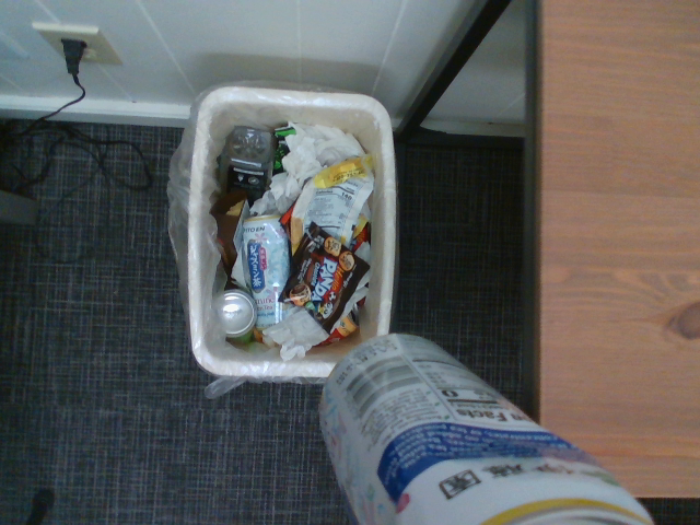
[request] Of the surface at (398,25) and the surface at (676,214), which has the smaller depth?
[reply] surface at (676,214)
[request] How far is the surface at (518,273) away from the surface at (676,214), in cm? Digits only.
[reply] 80.1
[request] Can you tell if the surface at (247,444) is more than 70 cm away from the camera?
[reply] Yep.
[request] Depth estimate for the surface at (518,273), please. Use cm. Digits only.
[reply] 118.4
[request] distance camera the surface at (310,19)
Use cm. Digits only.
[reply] 69.9
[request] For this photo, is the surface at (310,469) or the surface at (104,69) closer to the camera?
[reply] surface at (104,69)
